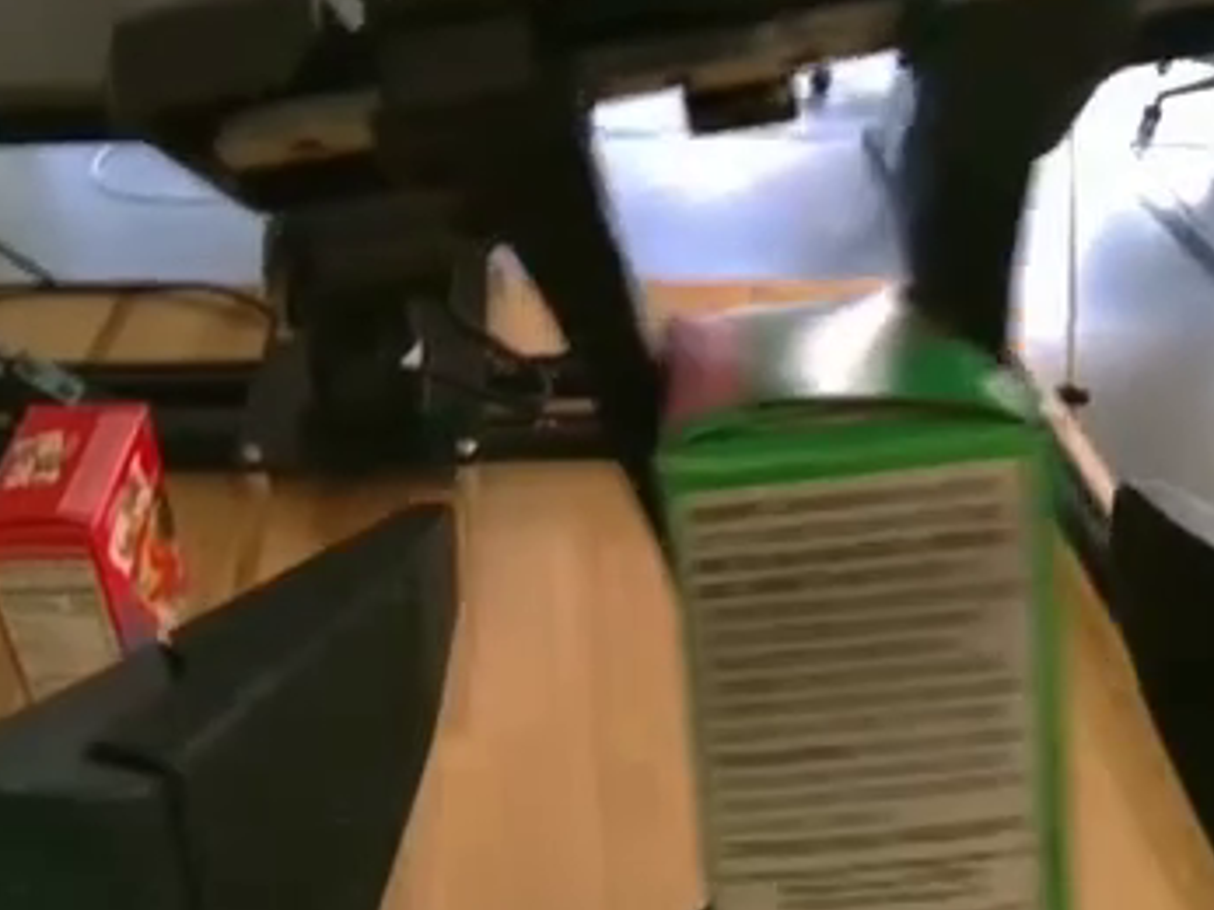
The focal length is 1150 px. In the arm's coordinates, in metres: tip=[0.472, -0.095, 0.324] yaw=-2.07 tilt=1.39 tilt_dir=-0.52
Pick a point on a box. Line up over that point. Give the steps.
Box: pixel (858, 446)
Where the gripper would land: (744, 823)
Gap right in the picture ≈ 0.009 m
Gap up in the picture ≈ 0.020 m
Picture right, in the arm's axes = (cos(yaw), sin(yaw)) = (cos(-2.07), sin(-2.07)) = (-0.479, -0.878)
Picture up, in the arm's axes = (-sin(yaw), cos(yaw)) = (0.878, -0.479)
Move = gap right × picture right + gap up × picture up = 0.009 × (-0.479, -0.878) + 0.020 × (0.878, -0.479) = (0.013, -0.017) m
Target = tip + move = (0.472, -0.095) + (0.013, -0.017) = (0.485, -0.112) m
Length of the move = √(0.013² + (-0.017)²) = 0.021 m
Lined up to begin with (within 0.02 m)? 0.021 ≥ 0.02, so no
